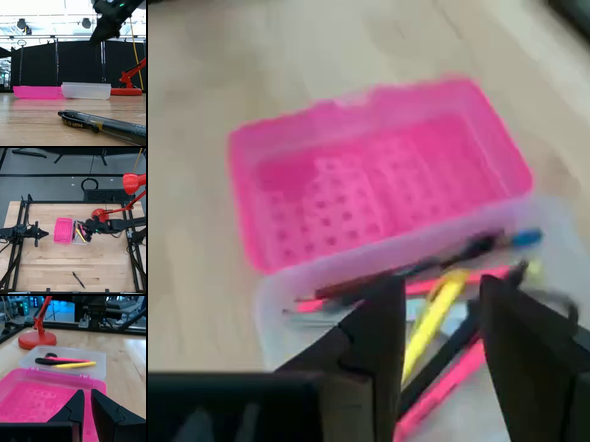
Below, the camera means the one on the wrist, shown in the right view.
- Is the pink perforated lid near (377, 184) on the left or right of the gripper as seen in the photo?
- For the pink perforated lid near (377, 184), it's left.
- Would the gripper still be short of the pink perforated lid near (377, 184) after advancing 0.3 m in the direction it points? (Y/N)
- N
